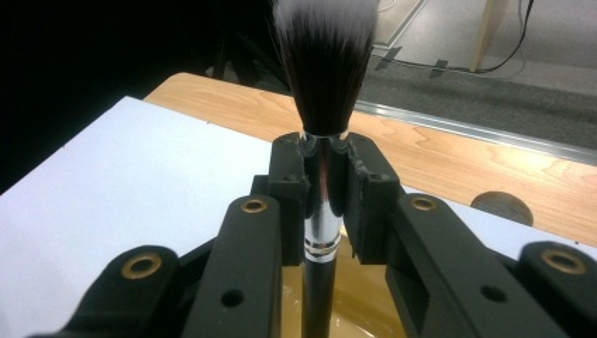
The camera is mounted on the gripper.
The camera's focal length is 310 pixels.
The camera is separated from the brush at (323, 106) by 0.085 m.
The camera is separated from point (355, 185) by 0.086 m.
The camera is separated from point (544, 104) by 1.141 m.
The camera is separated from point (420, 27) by 1.642 m.
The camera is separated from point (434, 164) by 0.322 m.
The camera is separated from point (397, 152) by 0.340 m.
